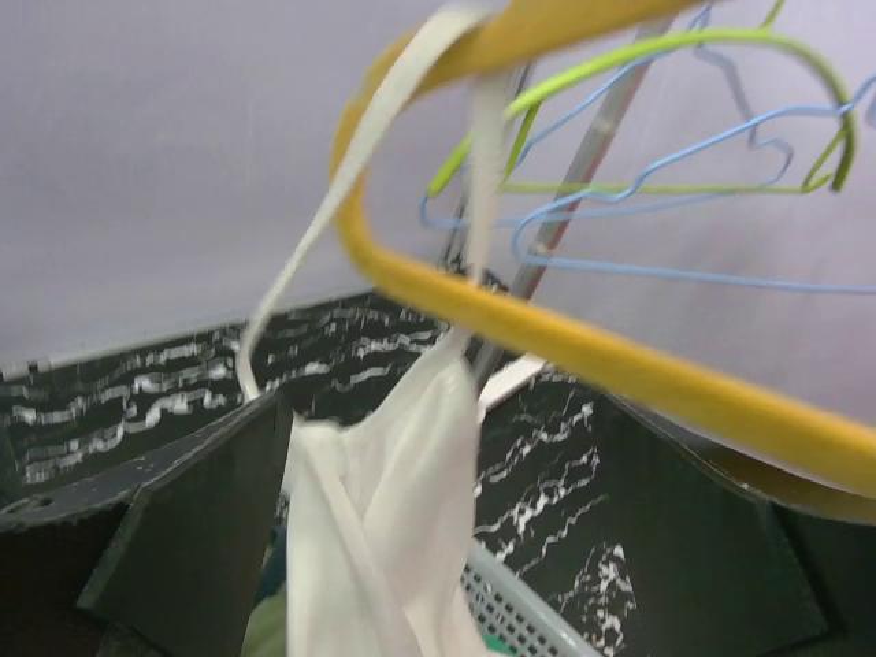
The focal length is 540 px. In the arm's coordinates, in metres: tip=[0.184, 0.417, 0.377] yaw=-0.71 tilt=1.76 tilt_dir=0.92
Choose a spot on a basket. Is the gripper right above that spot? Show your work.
Basket: pixel (509, 612)
Going straight down, the gripper lands at: (437, 404)
Offset right in the image ≈ 0.133 m
Offset up in the image ≈ 0.081 m (measured parallel to the ground, though from here the point appears below the landing spot)
Image right, in the arm's axes = (cos(yaw), sin(yaw)) = (cos(-0.71), sin(-0.71)) = (0.758, -0.652)
Image up, in the arm's axes = (-sin(yaw), cos(yaw)) = (0.652, 0.758)
Move = offset right · image right + offset up · image up = 0.133 · (0.758, -0.652) + 0.081 · (0.652, 0.758) = (0.154, -0.025) m
New position = tip + move = (0.184, 0.417) + (0.154, -0.025) = (0.338, 0.392) m
Length of the move = √(0.154² + (-0.025)²) = 0.156 m
Lined up (within 0.02 m)? 0.156 ≥ 0.02, so no
